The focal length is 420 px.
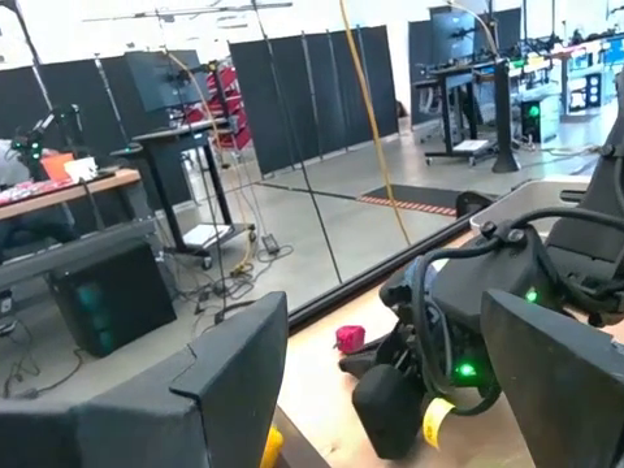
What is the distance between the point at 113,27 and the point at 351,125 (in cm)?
298.1

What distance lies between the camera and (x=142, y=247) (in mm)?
2631

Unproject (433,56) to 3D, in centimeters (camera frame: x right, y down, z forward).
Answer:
(126.6, -184.6, 430.5)

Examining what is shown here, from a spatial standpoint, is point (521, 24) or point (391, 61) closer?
point (521, 24)

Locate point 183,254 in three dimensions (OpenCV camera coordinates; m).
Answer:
(-1.065, 0.170, 3.612)

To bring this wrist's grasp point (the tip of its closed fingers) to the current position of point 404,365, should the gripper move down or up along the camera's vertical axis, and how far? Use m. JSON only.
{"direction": "down", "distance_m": 0.085}

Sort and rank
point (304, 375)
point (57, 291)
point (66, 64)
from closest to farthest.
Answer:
point (304, 375) < point (57, 291) < point (66, 64)

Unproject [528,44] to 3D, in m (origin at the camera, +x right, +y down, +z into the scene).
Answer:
(2.227, -1.948, 4.173)

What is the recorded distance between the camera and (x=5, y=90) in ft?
11.440

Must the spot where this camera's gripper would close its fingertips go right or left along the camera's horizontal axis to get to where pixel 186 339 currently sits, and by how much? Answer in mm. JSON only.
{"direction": "left", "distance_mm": 726}

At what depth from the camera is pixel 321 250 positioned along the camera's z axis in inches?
127.47

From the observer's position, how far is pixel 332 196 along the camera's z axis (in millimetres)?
4507

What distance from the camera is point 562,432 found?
70 mm

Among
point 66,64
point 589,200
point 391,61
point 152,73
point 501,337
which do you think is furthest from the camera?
point 391,61

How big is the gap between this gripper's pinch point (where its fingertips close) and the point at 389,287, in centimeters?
23.5

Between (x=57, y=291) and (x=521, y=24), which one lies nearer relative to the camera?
(x=57, y=291)

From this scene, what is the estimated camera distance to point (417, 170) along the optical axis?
4.685 m

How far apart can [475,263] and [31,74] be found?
4229 millimetres

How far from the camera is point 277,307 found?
0.095m

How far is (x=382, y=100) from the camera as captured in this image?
16.715ft

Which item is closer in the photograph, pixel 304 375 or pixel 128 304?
pixel 304 375

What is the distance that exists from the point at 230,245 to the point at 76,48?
2136 mm

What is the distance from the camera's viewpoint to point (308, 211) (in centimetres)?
417.6

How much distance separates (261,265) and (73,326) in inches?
48.85

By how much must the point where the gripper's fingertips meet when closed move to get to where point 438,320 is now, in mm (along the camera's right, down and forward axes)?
(70, 40, 179)

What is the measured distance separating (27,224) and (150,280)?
3.143ft

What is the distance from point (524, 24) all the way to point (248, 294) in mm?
3889
